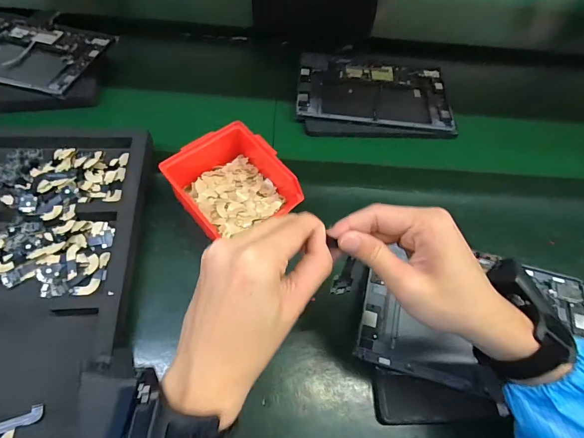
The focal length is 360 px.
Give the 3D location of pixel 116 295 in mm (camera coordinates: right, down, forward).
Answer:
(-184, 80, 372)

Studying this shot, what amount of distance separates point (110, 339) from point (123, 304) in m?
0.040

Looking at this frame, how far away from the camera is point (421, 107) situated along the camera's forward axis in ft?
1.955

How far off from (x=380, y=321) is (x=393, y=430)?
0.346 ft

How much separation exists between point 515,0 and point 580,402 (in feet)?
4.428

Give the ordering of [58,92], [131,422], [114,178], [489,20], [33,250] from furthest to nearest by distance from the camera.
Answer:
1. [489,20]
2. [58,92]
3. [114,178]
4. [33,250]
5. [131,422]

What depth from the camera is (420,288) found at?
0.818 feet

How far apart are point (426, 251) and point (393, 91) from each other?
44.7 centimetres

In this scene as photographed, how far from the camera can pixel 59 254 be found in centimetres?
40.7

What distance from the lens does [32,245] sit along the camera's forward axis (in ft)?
1.340

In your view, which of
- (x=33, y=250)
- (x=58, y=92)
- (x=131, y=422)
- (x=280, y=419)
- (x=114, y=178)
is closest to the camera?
(x=131, y=422)

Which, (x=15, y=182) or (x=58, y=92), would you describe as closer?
(x=15, y=182)

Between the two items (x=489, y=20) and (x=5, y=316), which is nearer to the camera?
(x=5, y=316)

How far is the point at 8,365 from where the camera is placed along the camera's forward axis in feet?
1.133

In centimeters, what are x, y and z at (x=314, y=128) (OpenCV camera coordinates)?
(3.6, -14.1, 55.9)

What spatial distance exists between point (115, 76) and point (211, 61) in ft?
0.583

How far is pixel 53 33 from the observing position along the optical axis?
605 millimetres

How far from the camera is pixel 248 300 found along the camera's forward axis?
207 mm

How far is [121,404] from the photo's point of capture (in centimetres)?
20.8

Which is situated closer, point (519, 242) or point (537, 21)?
point (519, 242)

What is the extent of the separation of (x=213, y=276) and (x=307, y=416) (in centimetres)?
23.2

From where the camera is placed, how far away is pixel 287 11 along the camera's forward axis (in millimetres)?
652

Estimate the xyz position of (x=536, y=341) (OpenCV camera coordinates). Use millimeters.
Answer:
(172, 86, 252)
